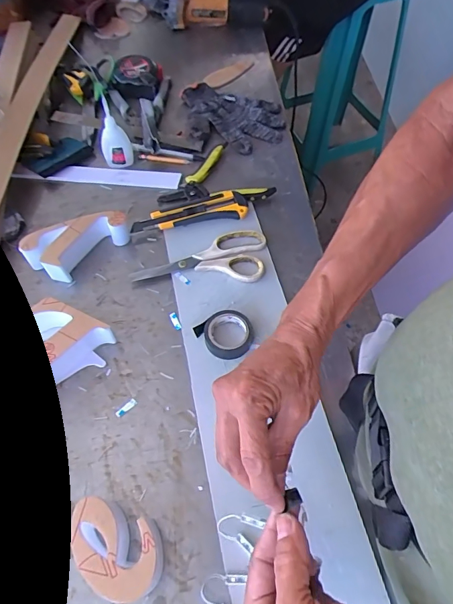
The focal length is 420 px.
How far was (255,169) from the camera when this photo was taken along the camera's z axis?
67.1 centimetres

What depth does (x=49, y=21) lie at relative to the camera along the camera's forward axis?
89.9 centimetres

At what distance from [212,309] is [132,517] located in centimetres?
24.7

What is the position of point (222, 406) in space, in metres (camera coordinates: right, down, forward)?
(-0.003, 0.079, 0.311)

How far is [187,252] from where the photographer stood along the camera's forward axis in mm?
605

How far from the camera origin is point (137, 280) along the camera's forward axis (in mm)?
550

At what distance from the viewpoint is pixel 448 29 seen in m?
1.590

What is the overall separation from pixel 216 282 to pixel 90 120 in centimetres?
36.1

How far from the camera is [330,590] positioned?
378 mm

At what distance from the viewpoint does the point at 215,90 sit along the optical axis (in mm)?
762

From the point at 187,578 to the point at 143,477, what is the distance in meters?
0.101

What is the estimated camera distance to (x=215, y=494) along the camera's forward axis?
1.376 ft

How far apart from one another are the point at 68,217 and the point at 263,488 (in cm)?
49.3

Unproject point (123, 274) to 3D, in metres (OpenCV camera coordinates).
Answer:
(-0.139, -0.037, 0.560)

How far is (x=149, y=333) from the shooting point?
52.1 centimetres

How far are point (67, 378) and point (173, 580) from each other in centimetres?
24.1

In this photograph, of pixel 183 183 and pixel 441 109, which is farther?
pixel 183 183

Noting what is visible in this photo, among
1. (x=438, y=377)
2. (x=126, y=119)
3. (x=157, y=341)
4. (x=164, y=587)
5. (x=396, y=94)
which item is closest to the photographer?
(x=438, y=377)

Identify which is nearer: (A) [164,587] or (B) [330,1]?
(A) [164,587]

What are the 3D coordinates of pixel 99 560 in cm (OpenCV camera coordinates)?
(-11.0, 22.4, 36.0)

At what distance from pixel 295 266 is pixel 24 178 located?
448 millimetres

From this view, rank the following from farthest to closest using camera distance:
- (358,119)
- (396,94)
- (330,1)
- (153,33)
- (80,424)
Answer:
(358,119), (396,94), (330,1), (153,33), (80,424)

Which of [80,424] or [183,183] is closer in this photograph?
[80,424]
